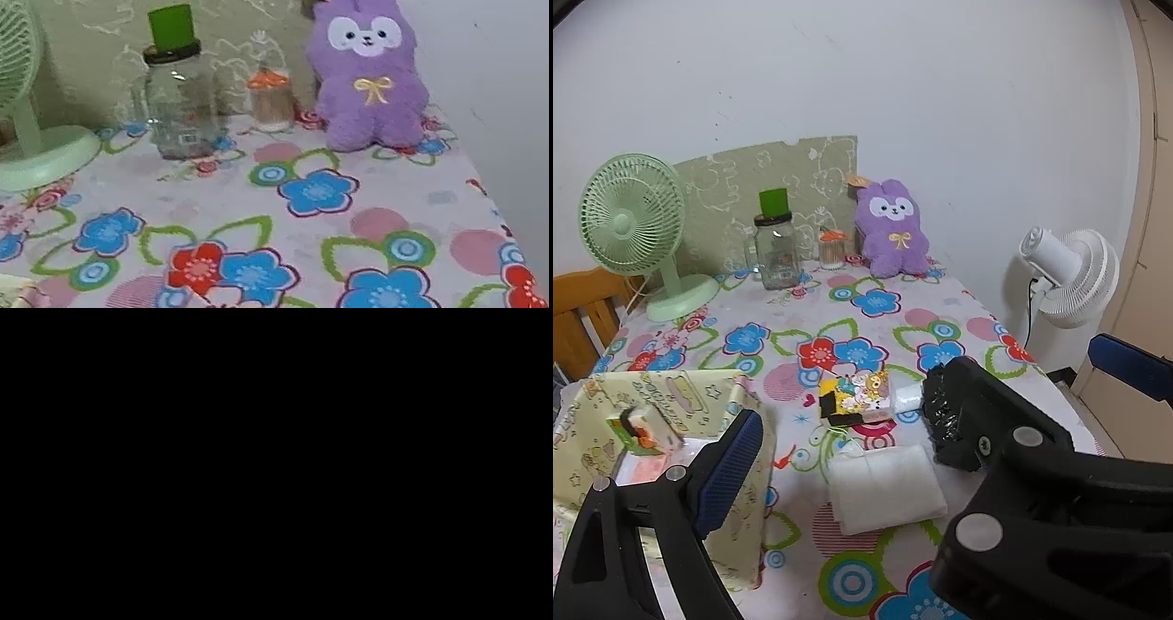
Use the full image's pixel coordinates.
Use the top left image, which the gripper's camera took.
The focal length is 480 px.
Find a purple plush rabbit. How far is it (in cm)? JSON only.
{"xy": [370, 68], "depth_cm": 53.4}
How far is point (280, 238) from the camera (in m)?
0.429
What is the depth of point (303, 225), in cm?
44.0
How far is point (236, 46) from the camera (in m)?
0.655
